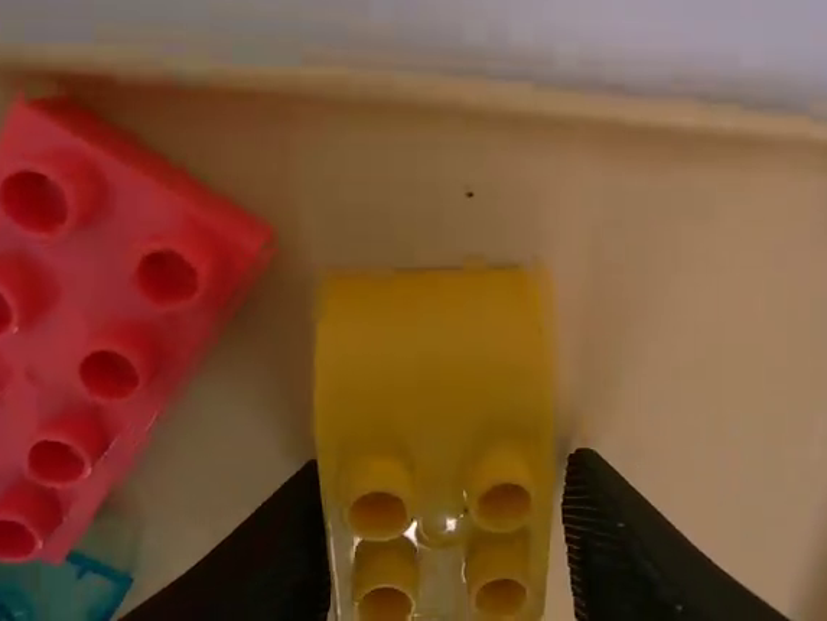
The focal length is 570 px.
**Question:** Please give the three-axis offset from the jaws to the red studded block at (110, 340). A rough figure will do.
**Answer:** Left: 42 millimetres, up: 36 millimetres, back: 12 millimetres.

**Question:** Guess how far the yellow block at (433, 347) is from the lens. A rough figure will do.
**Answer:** About 67 millimetres.

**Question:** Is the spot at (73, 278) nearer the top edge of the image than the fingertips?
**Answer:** Yes.

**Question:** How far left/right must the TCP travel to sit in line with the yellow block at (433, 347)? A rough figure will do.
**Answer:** Left: 3 millimetres.

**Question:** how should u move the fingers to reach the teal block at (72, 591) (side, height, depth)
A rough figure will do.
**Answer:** Left: 65 millimetres, down: 16 millimetres, back: 8 millimetres.

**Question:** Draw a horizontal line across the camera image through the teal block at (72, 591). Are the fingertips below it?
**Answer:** No.

